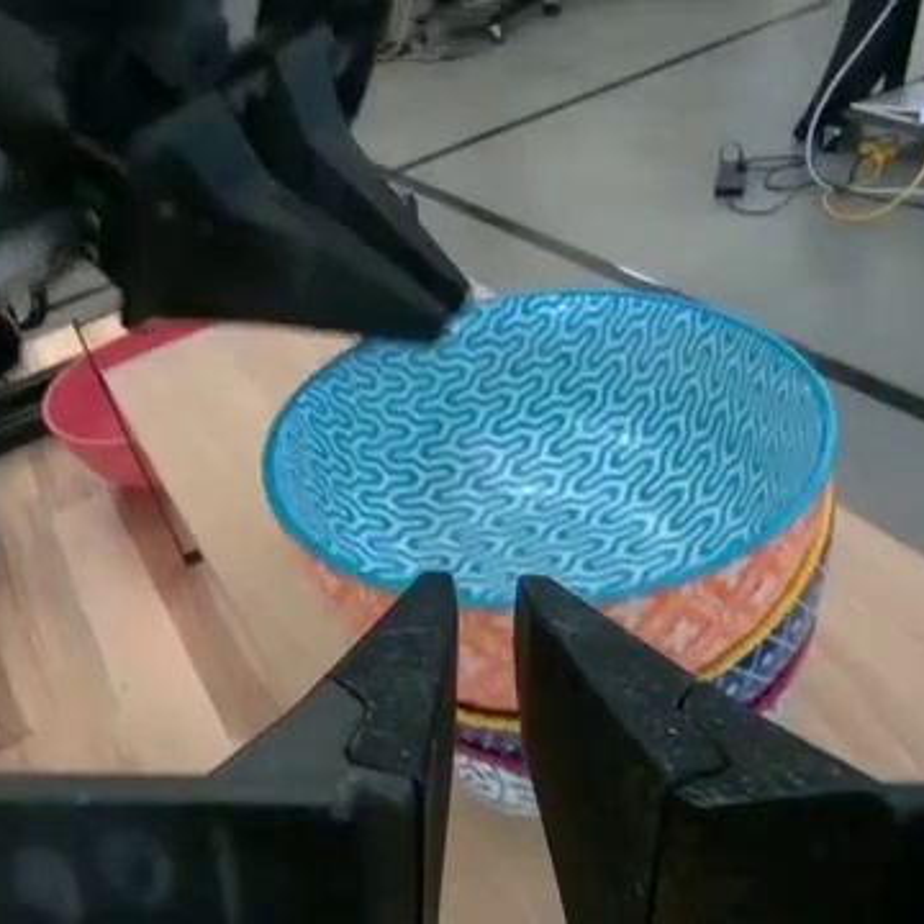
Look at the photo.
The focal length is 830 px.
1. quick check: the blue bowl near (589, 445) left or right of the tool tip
right
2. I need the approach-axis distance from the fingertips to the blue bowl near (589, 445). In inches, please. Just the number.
4.5
